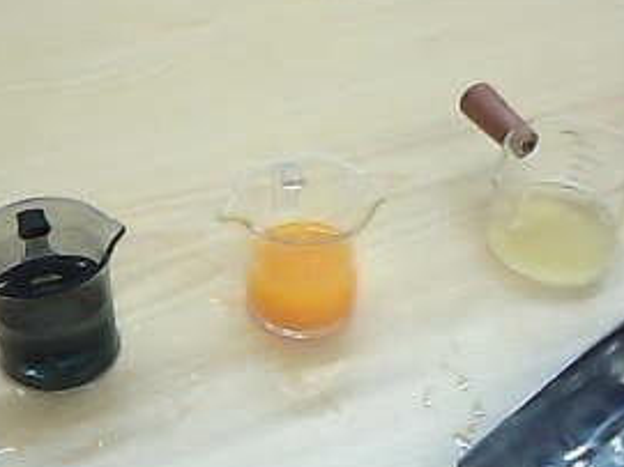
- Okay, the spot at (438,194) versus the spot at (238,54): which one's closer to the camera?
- the spot at (438,194)
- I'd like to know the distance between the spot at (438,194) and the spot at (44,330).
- roughly 219 millimetres
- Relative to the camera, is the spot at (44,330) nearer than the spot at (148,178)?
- yes
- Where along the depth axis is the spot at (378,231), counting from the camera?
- roughly 511 millimetres
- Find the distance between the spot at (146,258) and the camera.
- roughly 491 millimetres
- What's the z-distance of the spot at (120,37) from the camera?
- roughly 635 millimetres
